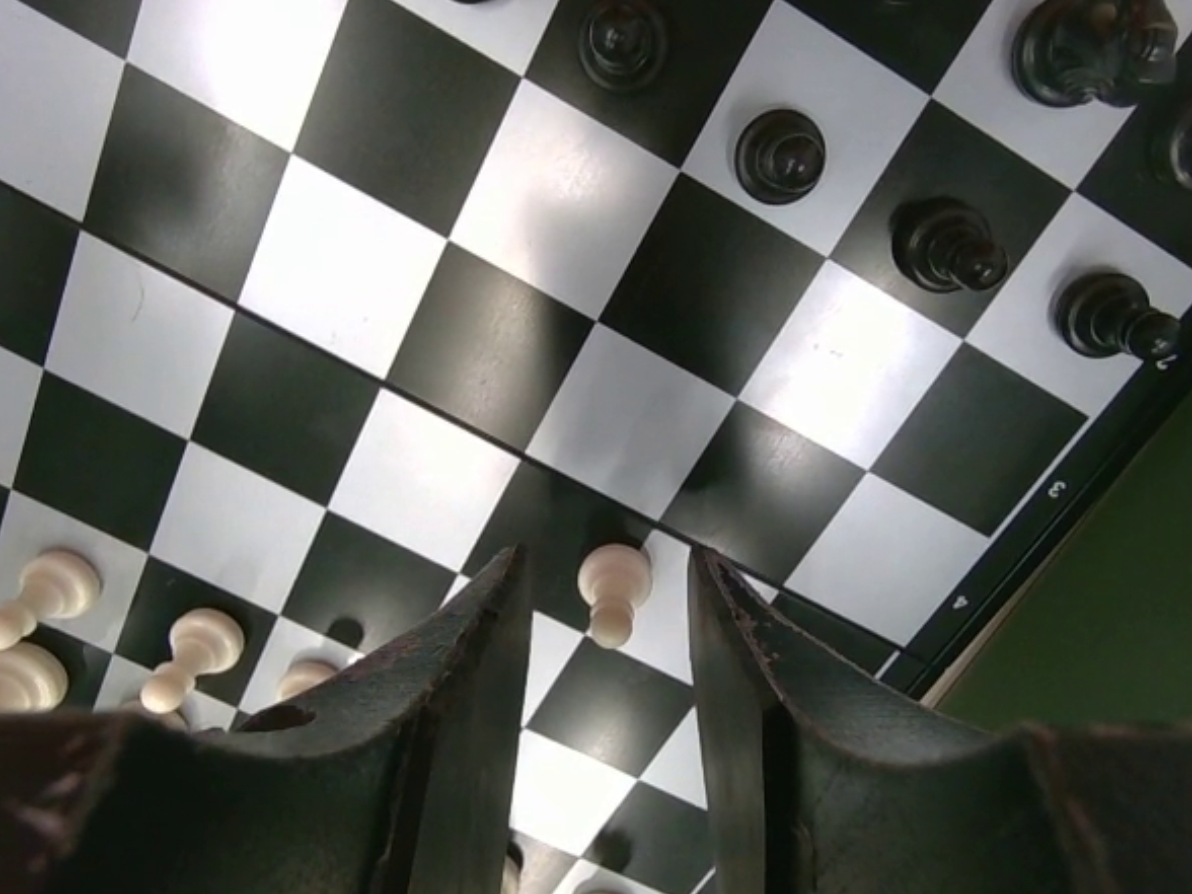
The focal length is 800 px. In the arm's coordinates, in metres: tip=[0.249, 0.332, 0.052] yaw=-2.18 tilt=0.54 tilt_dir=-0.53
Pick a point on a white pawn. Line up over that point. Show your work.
White pawn: at (59, 586)
Spot straight below the gripper: (616, 519)
Error right in the picture ≈ -0.122 m
Error up in the picture ≈ -0.017 m
Picture right, in the arm's axes = (cos(yaw), sin(yaw)) = (cos(-2.18), sin(-2.18)) = (-0.572, -0.820)
Picture up, in the arm's axes = (-sin(yaw), cos(yaw)) = (0.820, -0.572)
Move = error right × picture right + error up × picture up = -0.122 × (-0.572, -0.820) + (-0.017) × (0.820, -0.572) = (0.056, 0.110) m
Goal = tip + move = (0.249, 0.332) + (0.056, 0.110) = (0.305, 0.442) m
Distance to move = √(0.056² + 0.110²) = 0.123 m
Lined up to begin with (within 0.02 m)? 0.123 ≥ 0.02, so no
